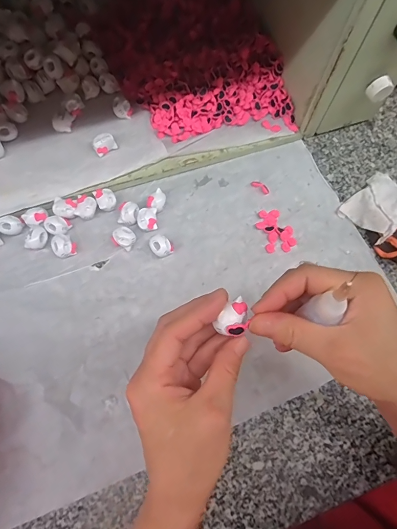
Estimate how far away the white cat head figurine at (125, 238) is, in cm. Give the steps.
Endpoints: (113, 231), (134, 243)
True span ≈ 2.7 cm
Apparent span = √((134 − 113)² + (243 − 231)²) = 24 px
Focal length ≈ 340 px
Distance from the camera = focal length × true span / apparent span = 340 × 2.7 / 24 = 38.3 cm
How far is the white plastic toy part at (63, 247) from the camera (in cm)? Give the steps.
Endpoints: (50, 246), (76, 246)
True span ≈ 2.8 cm
Apparent span = 76 − 50 = 26 px
Distance from the camera = focal length × true span / apparent span = 340 × 2.8 / 26 = 36.6 cm
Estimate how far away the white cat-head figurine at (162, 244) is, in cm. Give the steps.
Endpoints: (153, 235), (167, 256)
True span ≈ 2.7 cm
Apparent span = √((167 − 153)² + (256 − 235)²) = 25 px
Distance from the camera = focal length × true span / apparent span = 340 × 2.7 / 25 = 36.7 cm
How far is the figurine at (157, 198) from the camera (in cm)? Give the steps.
Endpoints: (159, 188), (150, 208)
True span ≈ 2.6 cm
Apparent span = √((159 − 150)² + (208 − 188)²) = 22 px
Distance from the camera = focal length × true span / apparent span = 340 × 2.6 / 22 = 40.2 cm
